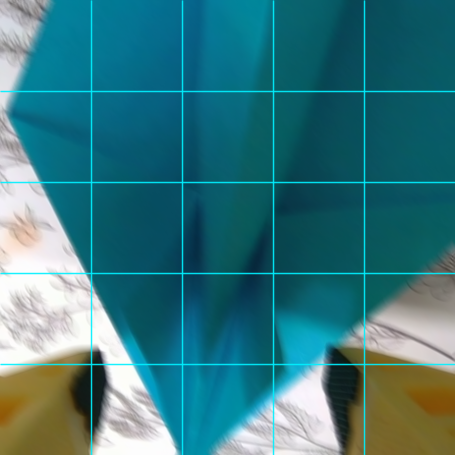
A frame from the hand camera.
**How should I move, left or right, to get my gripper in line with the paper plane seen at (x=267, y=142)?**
right

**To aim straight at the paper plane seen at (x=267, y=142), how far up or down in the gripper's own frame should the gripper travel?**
2.1 inches up

